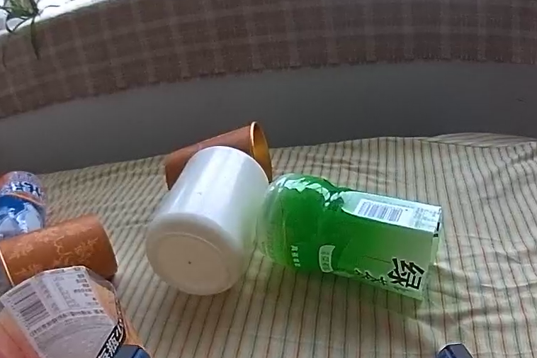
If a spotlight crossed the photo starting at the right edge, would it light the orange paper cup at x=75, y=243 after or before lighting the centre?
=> after
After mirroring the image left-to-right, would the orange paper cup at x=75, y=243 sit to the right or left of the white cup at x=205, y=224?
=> right
